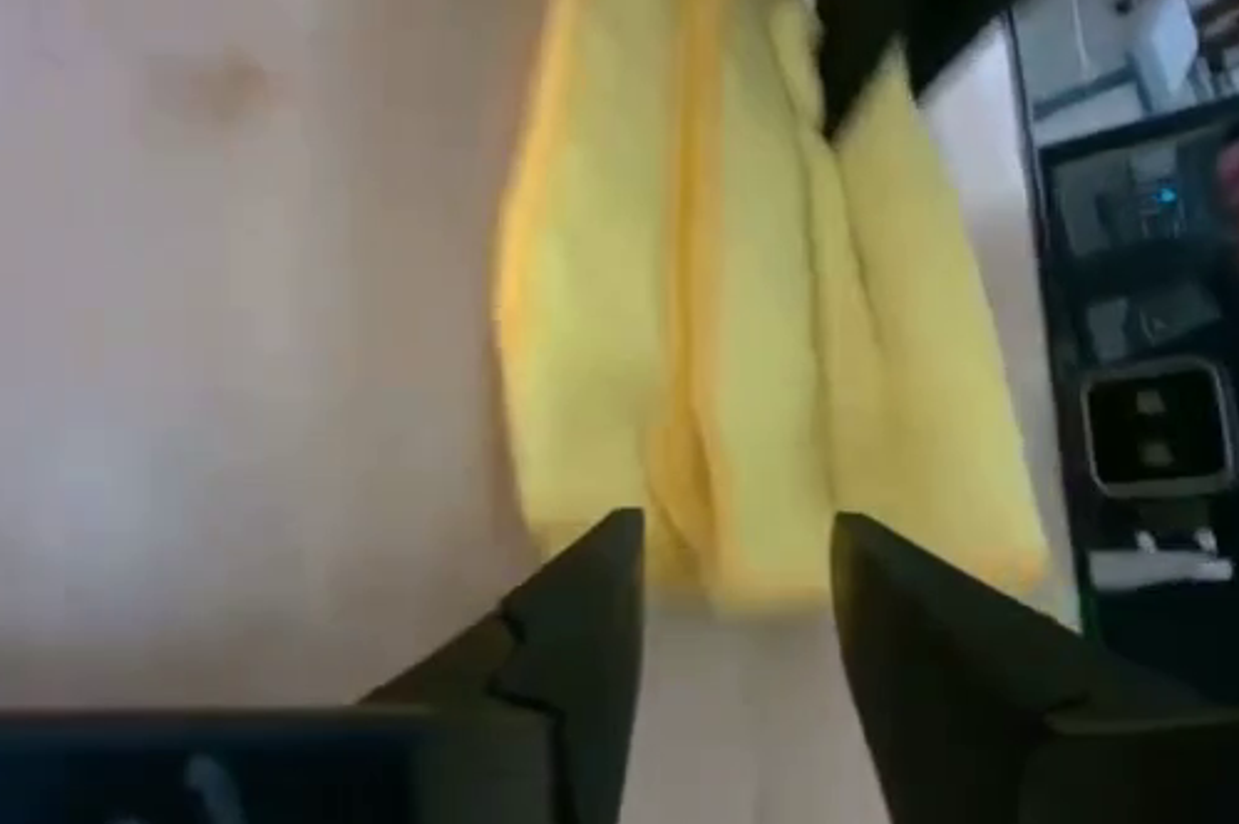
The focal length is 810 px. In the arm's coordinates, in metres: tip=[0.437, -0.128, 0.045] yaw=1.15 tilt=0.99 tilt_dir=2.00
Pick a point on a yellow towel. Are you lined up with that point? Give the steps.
Yellow towel: pixel (751, 363)
Where the gripper would land, going straight down: (581, 568)
Offset right in the image ≈ 0.035 m
Offset up in the image ≈ 0.043 m
Image right, in the arm's axes = (cos(yaw), sin(yaw)) = (cos(1.15), sin(1.15)) = (0.408, 0.913)
Image up, in the arm's axes = (-sin(yaw), cos(yaw)) = (-0.913, 0.408)
Move = offset right · image right + offset up · image up = 0.035 · (0.408, 0.913) + 0.043 · (-0.913, 0.408) = (-0.025, 0.049) m
Goal = tip + move = (0.437, -0.128) + (-0.025, 0.049) = (0.412, -0.079) m
Distance to move = √((-0.025)² + 0.049²) = 0.055 m
Lined up (within 0.02 m)? 0.055 ≥ 0.02, so no
